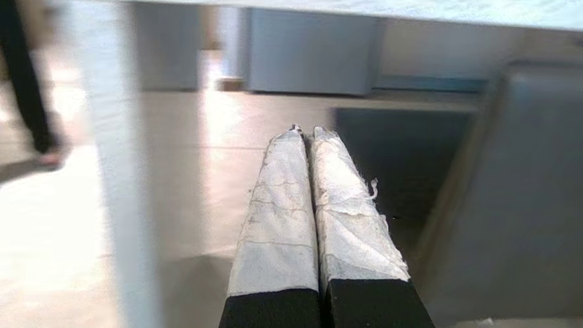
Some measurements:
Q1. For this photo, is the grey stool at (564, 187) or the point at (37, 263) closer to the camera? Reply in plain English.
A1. Comparing how far the grey stool at (564, 187) and the point at (37, 263) are from the camera, the nearer is the grey stool at (564, 187).

